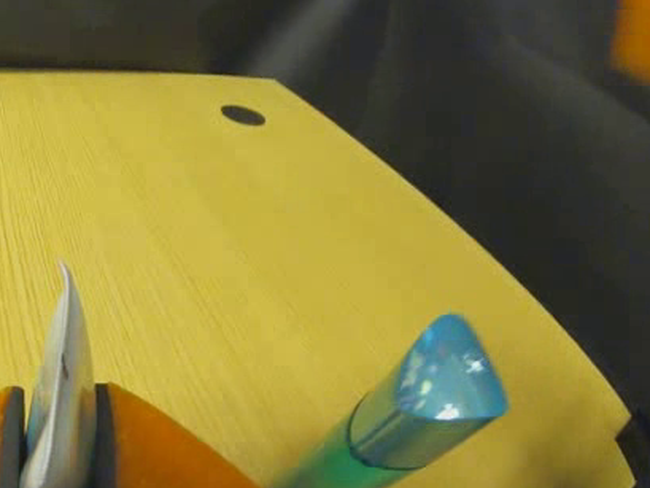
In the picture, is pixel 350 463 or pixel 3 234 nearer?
pixel 350 463

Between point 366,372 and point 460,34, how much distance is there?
734mm

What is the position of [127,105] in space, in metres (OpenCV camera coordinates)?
(-0.203, -0.168, 0.491)

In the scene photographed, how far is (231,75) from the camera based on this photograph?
0.719 m

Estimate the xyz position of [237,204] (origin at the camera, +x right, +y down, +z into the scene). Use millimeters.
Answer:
(-72, -37, 410)

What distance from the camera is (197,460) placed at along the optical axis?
0.348ft

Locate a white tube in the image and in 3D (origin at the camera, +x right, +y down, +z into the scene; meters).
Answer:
(59, 383), at (-0.058, 0.039, 0.103)

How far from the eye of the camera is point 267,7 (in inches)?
26.39

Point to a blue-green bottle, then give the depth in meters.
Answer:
(404, 406), 0.141 meters

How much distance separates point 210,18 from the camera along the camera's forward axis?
2.028ft

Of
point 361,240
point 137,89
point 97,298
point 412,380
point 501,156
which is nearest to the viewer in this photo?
point 412,380

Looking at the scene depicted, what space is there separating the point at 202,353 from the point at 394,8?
30.13 inches

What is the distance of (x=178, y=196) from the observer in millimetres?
387

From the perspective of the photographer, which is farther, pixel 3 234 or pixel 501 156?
pixel 501 156

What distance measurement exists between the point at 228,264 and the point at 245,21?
1.610 feet

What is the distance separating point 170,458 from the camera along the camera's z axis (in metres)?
0.104

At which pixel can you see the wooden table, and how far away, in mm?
(8, 175), 323 mm

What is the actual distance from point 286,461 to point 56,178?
28.4 centimetres

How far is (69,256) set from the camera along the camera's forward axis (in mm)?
286

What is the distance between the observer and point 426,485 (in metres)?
0.259
